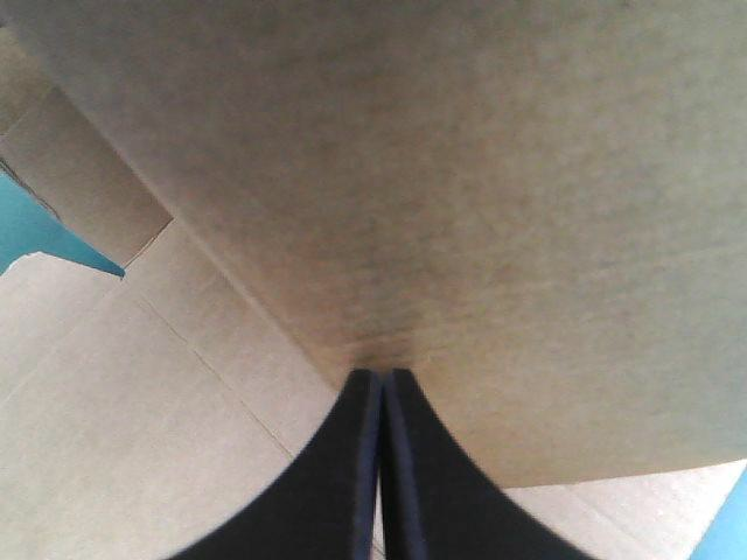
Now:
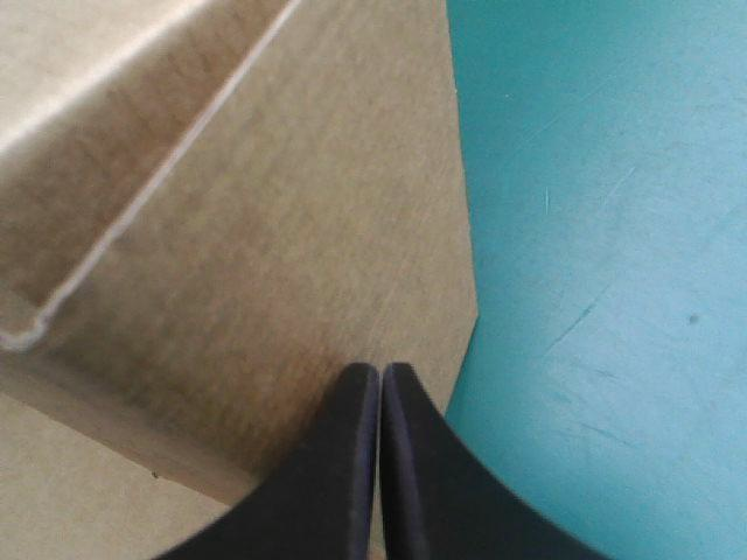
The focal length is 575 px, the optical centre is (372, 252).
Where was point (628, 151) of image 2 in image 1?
out of view
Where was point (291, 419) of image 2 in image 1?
moved
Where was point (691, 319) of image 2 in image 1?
out of view
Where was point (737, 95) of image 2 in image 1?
out of view
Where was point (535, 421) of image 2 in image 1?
out of view
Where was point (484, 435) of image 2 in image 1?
out of view
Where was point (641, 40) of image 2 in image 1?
out of view
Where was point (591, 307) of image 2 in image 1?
out of view
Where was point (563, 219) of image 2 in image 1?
out of view
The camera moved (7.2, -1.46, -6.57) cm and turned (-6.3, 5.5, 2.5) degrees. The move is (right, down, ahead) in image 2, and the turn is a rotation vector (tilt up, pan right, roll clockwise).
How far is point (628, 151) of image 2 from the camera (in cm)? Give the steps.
In image 1: out of view, so can't triangulate
Estimated depth ≈ 25.6 cm
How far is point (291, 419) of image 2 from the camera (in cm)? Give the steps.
In image 1: it moved, so can't triangulate
Estimated depth ≈ 10.5 cm
